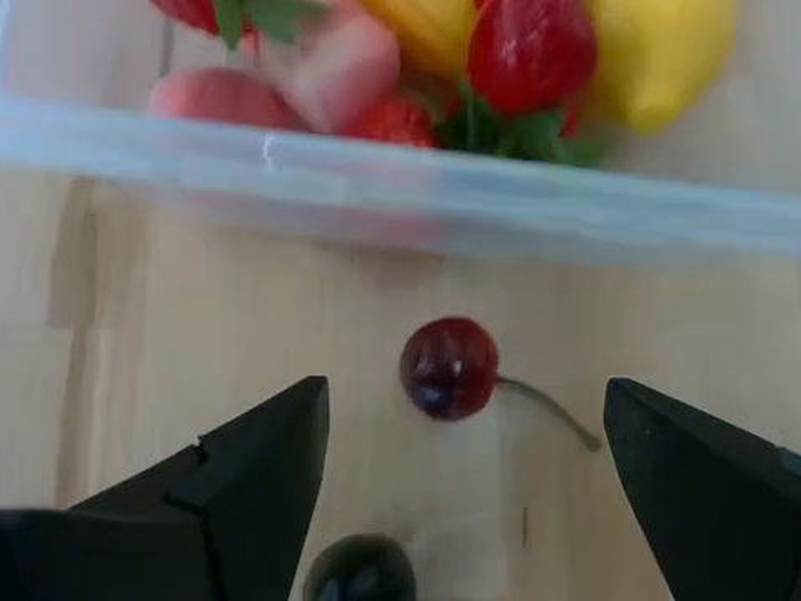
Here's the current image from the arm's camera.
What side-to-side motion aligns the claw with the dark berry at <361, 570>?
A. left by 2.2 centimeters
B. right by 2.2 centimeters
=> A
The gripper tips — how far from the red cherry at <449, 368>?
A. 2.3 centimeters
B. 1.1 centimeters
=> B
